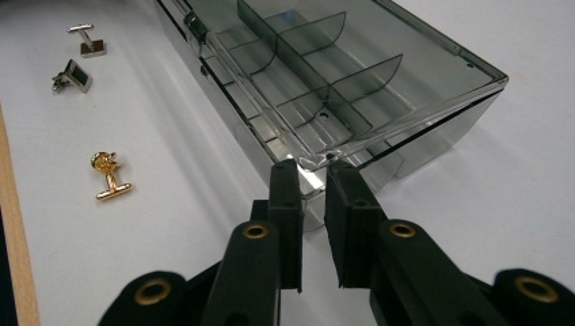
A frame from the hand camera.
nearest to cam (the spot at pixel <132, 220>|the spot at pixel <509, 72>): the spot at pixel <132, 220>
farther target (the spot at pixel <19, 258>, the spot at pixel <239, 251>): the spot at pixel <19, 258>
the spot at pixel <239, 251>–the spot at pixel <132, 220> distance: 107mm
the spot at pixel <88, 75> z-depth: 202mm
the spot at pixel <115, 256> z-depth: 135mm
